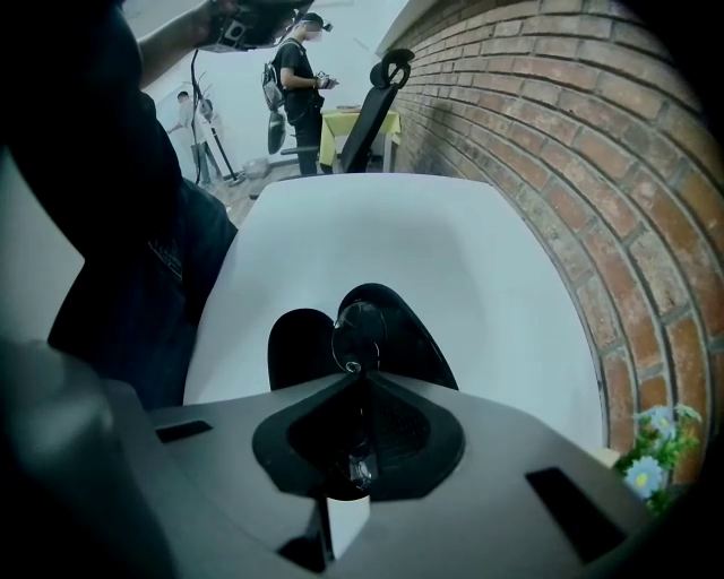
Question: distance camera point (489, 258)
Measure in cm. Round it.
Answer: 23 centimeters from the camera.

Question: Measure how far the case @ (295, 348) and the white table @ (453, 259) are from each other. Measure in cm. Round it.
Answer: My estimate is 23 centimeters.

Question: By what amount is point (329, 156) deeper than the white table @ (453, 259)? Measure in cm. Round it.
Answer: Looks like 98 centimeters.

Question: Is it the case @ (295, 348) or point (390, 131) that's closer to the camera?
Answer: Closer: the case @ (295, 348)

